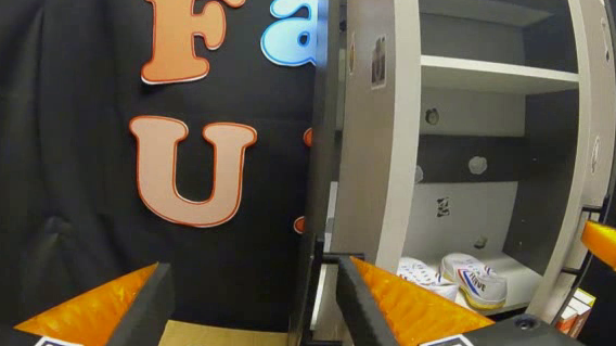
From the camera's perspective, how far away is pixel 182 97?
0.762 metres

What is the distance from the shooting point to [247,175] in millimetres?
811

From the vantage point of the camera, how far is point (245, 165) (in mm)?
806

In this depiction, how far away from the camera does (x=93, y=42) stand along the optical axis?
2.345ft

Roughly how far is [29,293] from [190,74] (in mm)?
783

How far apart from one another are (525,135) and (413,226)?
366 mm

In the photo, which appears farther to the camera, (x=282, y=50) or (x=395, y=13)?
(x=282, y=50)

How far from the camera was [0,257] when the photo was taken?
55.8 cm

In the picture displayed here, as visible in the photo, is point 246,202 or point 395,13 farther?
point 246,202

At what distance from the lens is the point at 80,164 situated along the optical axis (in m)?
0.772

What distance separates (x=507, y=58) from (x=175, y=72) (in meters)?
0.805

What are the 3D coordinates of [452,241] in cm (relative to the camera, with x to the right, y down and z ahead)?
(35.6, 20.2, 79.1)

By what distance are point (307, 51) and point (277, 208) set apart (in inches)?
16.94

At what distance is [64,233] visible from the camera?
75.9 centimetres

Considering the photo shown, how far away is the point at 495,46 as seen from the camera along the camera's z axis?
0.680 m

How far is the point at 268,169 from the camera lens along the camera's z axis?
2.666ft

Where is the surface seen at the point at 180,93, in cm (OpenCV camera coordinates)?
(-30.1, -20.8, 75.9)

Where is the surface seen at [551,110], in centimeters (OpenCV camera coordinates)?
(54.3, -11.8, 61.7)

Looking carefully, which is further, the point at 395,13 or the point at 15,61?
the point at 15,61

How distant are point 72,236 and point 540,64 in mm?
1261

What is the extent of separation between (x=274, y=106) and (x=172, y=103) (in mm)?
246
